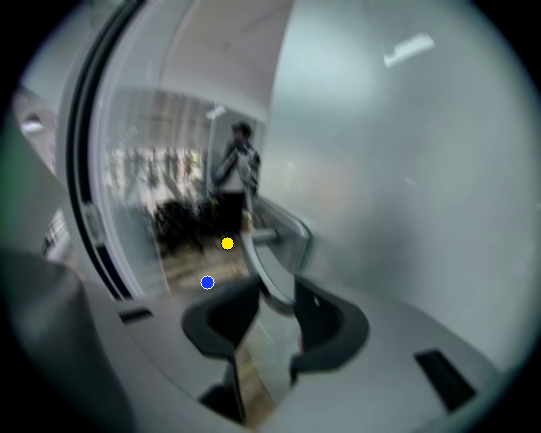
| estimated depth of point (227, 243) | 5.4 ft |
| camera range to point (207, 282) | 3.4 ft |
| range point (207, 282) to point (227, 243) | 2.1 ft |
